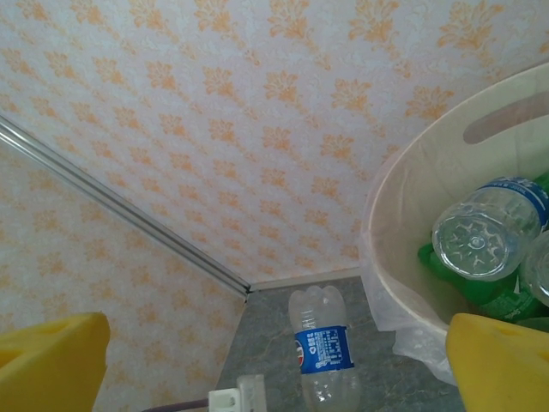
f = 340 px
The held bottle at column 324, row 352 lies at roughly 33.3cm from the camera.
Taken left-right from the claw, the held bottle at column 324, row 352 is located 4.6cm to the right.
